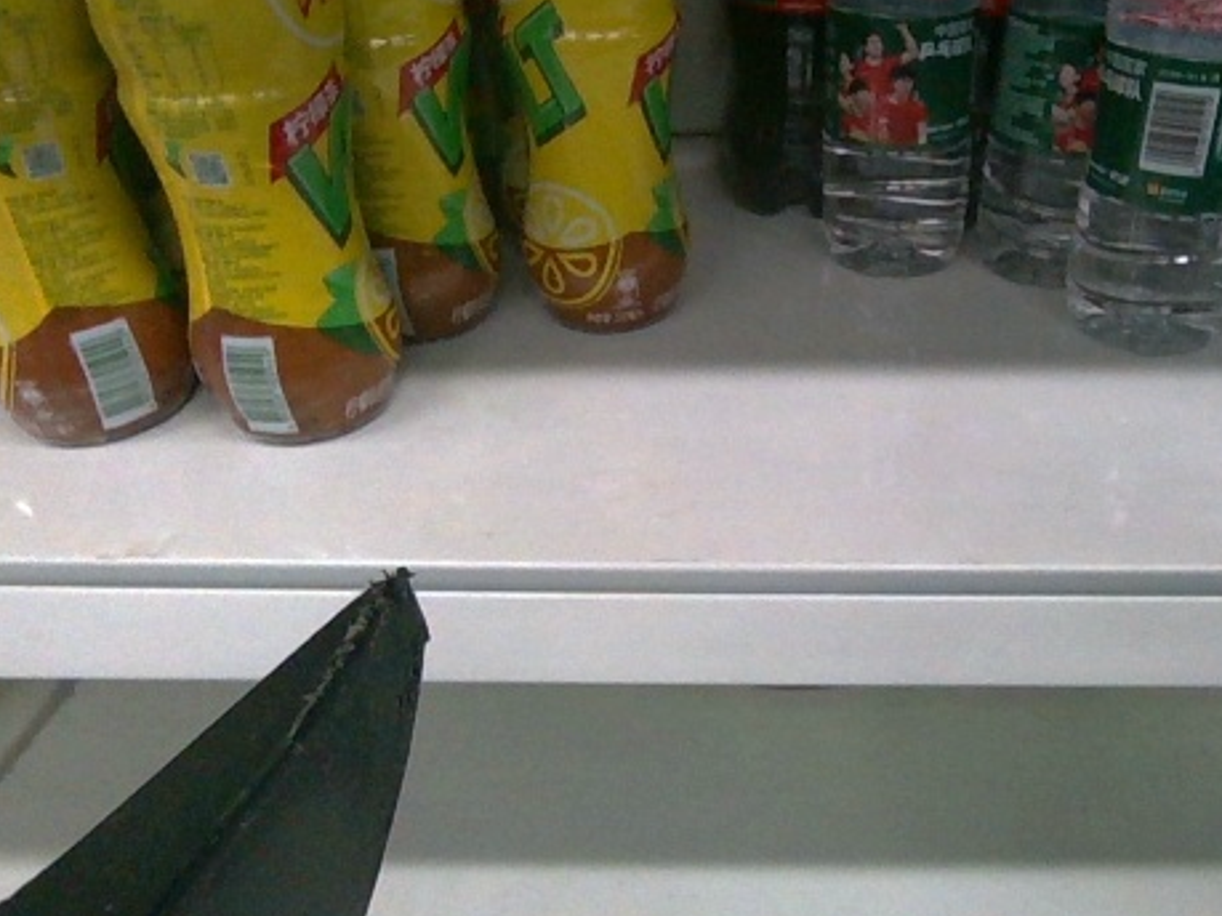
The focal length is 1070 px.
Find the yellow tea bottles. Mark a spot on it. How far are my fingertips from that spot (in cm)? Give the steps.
Where the fingertips would meet: at (847, 623), depth ≈ 10.0 cm
Yellow tea bottles: at (256, 118), depth ≈ 30.3 cm
Forward = object depth − fingertip depth = 30.3 − 10.0 = 20.3 cm
Right of the fingertips ≈ -15.1 cm
Down from the fingertips ≈ -9.9 cm
Distance = √(forward² + right² + down²) = √(20.3² + (-15.1)² + (-9.9)²) = 27.2 cm
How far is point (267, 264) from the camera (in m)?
0.326
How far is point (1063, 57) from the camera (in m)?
0.420
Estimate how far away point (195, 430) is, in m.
0.371
